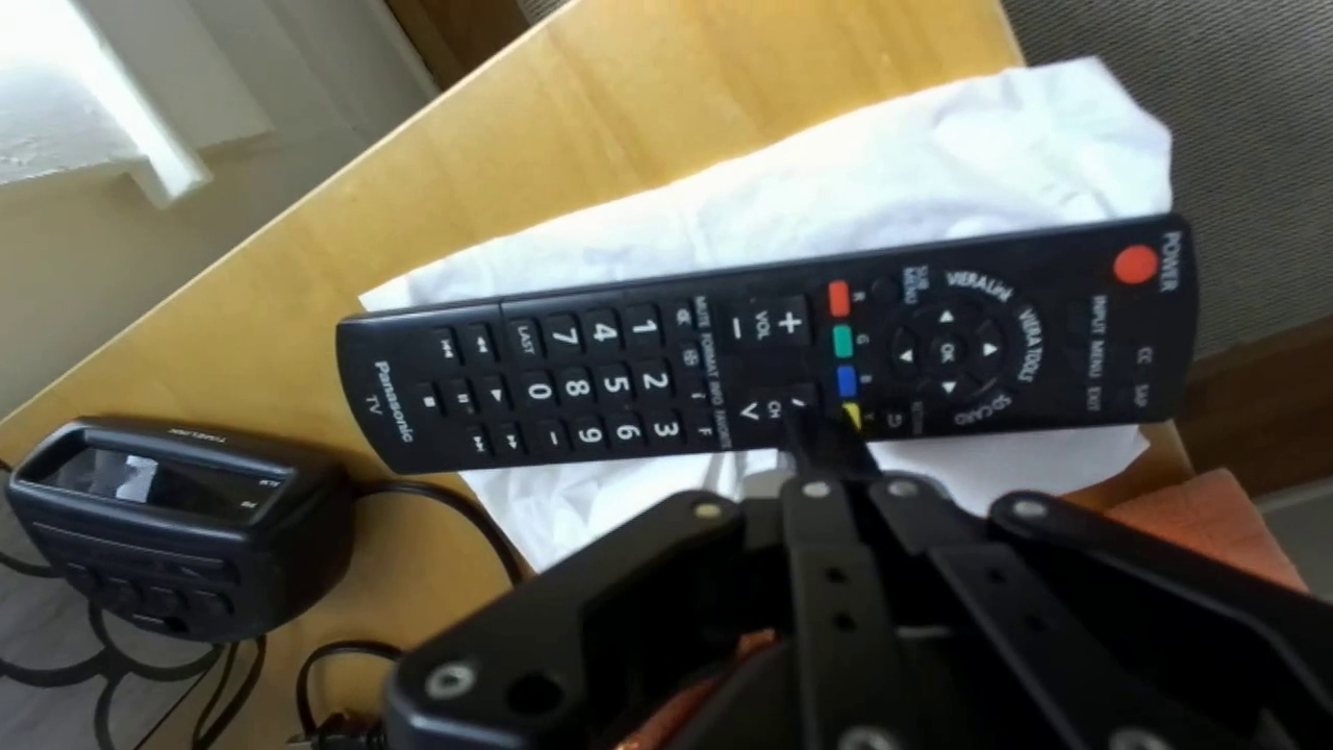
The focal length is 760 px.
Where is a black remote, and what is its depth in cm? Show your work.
Position in the image: (776, 358)
Edges: (354, 417), (1198, 313)
Size in pixels = sqrt((1198 - 354)^2 + (417 - 313)^2) = 850 px
Actual size ≈ 21.4 cm
Depth = focal length * actual size / size in pixels = 760 * 21.4 / 850 = 19.1 cm
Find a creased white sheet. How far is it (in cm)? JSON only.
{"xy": [854, 198], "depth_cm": 18.6}
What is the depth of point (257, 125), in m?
0.648
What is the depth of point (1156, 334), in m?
0.165
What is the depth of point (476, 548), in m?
0.264
